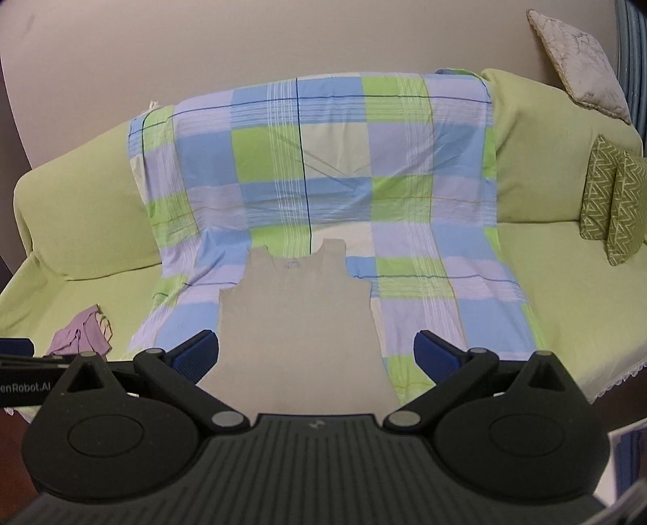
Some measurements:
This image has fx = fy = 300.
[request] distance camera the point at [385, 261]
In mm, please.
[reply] It's about 735 millimeters away.
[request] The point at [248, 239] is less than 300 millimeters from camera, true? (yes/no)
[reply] No.
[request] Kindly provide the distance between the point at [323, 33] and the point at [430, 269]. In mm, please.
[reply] That's roughly 751 millimeters.
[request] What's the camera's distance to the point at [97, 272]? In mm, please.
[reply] I'd say 893 millimeters.
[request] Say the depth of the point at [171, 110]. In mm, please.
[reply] The camera is 645 millimeters from the point at [171, 110].
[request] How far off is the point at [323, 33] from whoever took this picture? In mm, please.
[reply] 709 millimeters from the camera.
